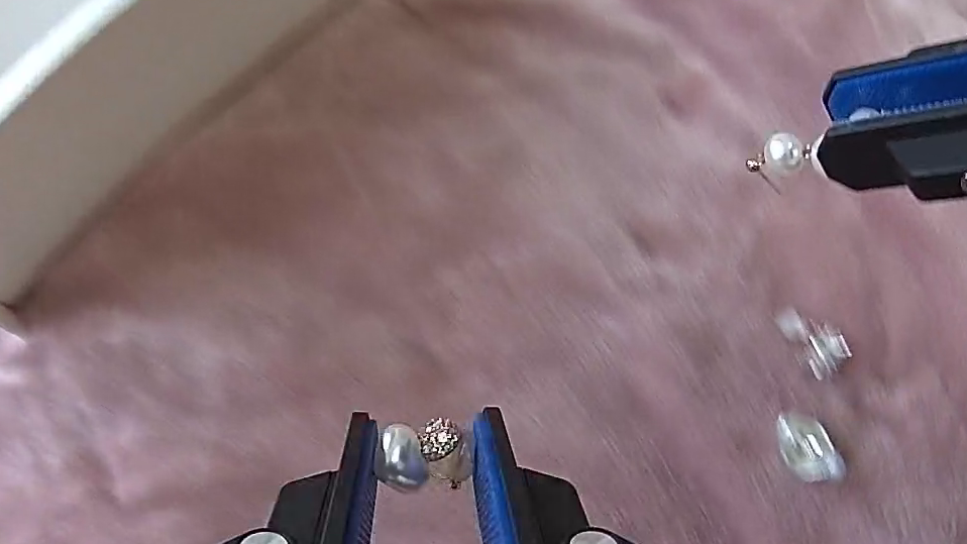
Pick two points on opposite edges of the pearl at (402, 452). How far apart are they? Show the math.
Real span ≈ 1.2 cm
Opposite edges: (402, 424), (402, 490)
Apparent span = 490 - 424 = 66 px
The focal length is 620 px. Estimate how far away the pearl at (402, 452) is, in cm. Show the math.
Depth = focal length * real span / apparent span = 620 * 1.2 / 66 = 11.3 cm
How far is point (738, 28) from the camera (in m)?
0.24
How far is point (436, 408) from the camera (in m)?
0.22
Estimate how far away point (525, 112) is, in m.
0.27
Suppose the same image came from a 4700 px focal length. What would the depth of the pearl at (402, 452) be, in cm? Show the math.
Depth = focal length * real span / apparent span = 4700 * 1.2 / 66 = 85.5 cm
